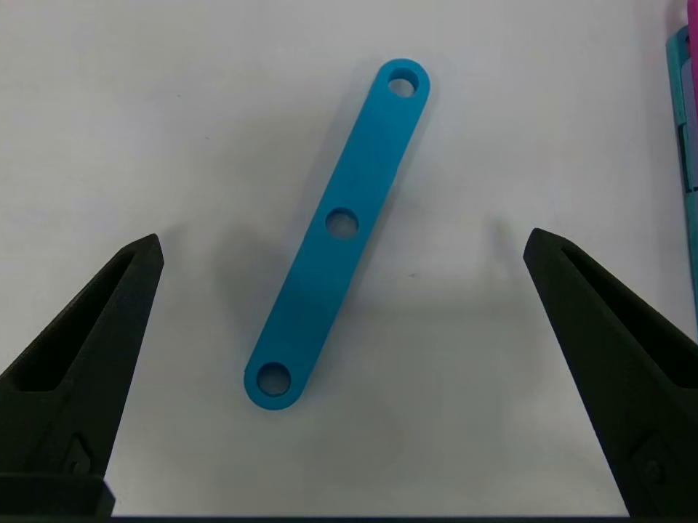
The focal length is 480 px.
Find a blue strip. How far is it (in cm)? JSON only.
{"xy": [315, 288], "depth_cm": 14.0}
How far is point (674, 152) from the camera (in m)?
0.159
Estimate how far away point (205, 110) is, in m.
0.157
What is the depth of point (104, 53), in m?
0.159
